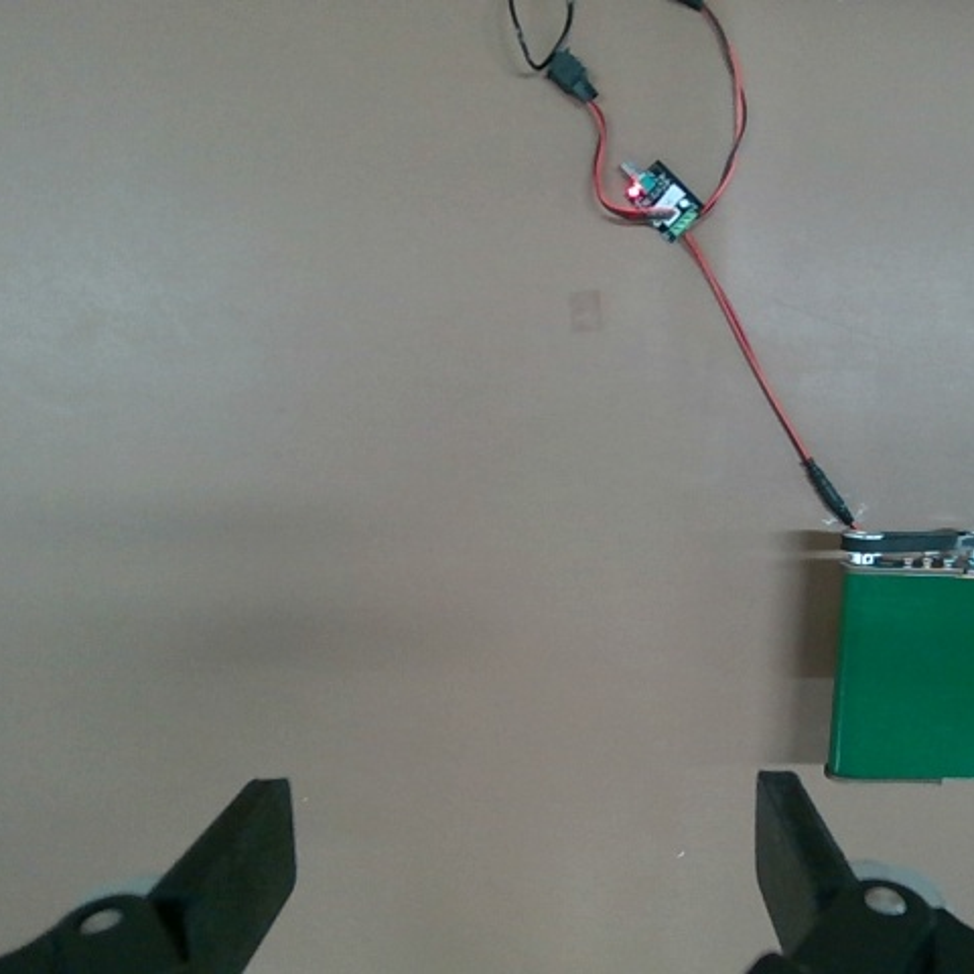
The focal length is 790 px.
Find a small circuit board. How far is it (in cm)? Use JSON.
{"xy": [656, 187], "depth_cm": 56.3}
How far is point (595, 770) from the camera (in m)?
0.624
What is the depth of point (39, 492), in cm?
57.9
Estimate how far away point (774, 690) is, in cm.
62.1
